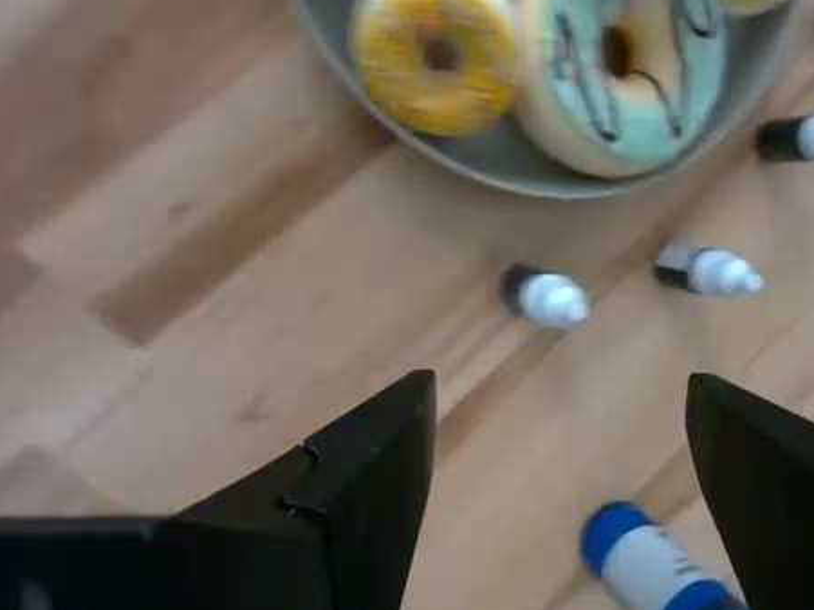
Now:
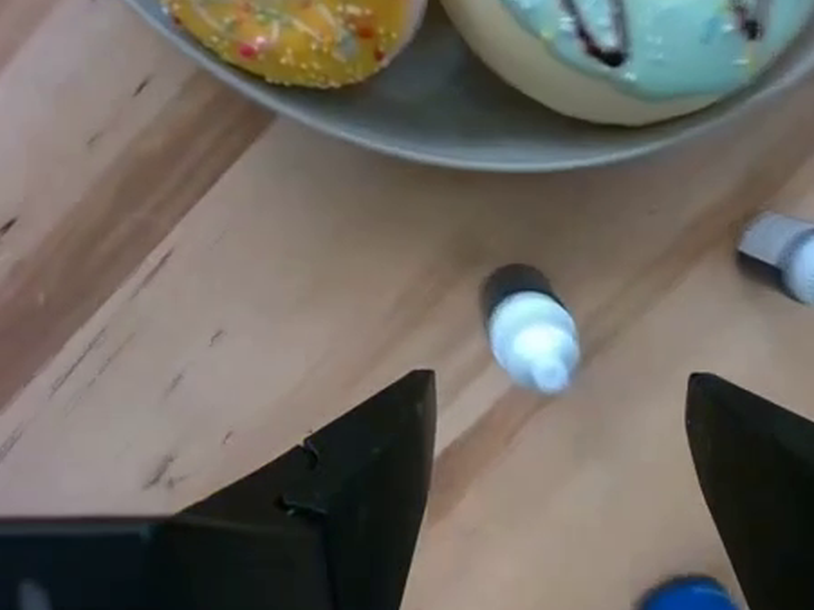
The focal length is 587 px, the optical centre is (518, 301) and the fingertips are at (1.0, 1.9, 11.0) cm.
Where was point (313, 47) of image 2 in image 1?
[449, 112]
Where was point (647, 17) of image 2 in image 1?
[627, 119]
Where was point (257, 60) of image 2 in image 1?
[413, 115]
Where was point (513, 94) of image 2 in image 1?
[539, 155]
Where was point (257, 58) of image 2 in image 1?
[414, 114]
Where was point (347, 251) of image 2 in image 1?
[418, 246]
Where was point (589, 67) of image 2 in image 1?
[597, 141]
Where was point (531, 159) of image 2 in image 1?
[551, 191]
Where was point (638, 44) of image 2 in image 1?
[622, 132]
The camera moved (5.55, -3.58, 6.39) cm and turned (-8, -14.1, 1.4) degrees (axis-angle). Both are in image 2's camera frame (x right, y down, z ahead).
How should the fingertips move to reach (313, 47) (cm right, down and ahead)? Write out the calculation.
In image 1: (449, 112)
Lens distortion: small
Without the rotation = (449, 112) rotated by (8, 14.1, -1.4) degrees = (589, 16)
Parallax in x = 589 - 313 = 276 px
Pixels from centre = 589 - 518 = 71 px
Depth = (focal length · move right - pixels from centre · move ahead) / parallax = (587 · 5.55 - 71 · 6.39) / 276 = (3257.85 - 453.69) / 276 = 2804.16 / 276 = 10.2 cm
Right of the camera = (x - centre x) · depth / focal length = (313 - 518) · 10.2 / 587 = -3.6 cm
Down from the camera = (y - centre y) · depth / focal length = (47 - 301) · 10.2 / 587 = -4.4 cm
Offset = (right, down, depth) - fingertips = (-3.6, -4.4, 10.2) - (1.0, 1.9, 11.0) = (-4.6, -6.3, -0.8) cm
Is that point where the fingertips would close? no
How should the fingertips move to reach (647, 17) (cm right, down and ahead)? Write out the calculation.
In image 1: (627, 119)
Lens distortion: small
Without the rotation = (627, 119) rotated by (8, 14.1, -1.4) degrees = (793, -1)
Parallax in x = 793 - 647 = 146 px
Pixels from centre = 793 - 518 = 275 px
Depth = (focal length · move right - pixels from centre · move ahead) / parallax = (587 · 5.55 - 275 · 6.39) / 146 = (3257.85 - 1757.25) / 146 = 1500.6 / 146 = 10.3 cm
Right of the camera = (x - centre x) · depth / focal length = (647 - 518) · 10.3 / 587 = 2.3 cm
Down from the camera = (y - centre y) · depth / focal length = (17 - 301) · 10.3 / 587 = -5.0 cm
Offset = (right, down, depth) - fingertips = (2.3, -5.0, 10.3) - (1.0, 1.9, 11.0) = (1.3, -6.9, -0.7) cm
Is that point where the fingertips would close? no
